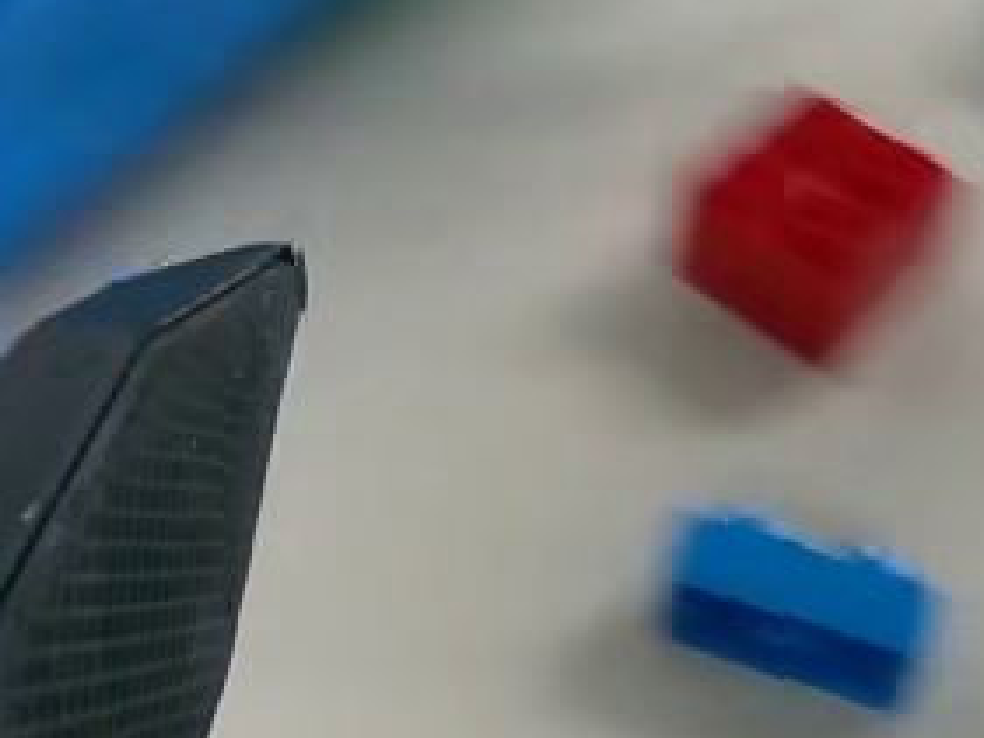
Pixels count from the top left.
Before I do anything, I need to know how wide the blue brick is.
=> Around 1.7 cm.
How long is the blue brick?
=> Around 3.1 cm.
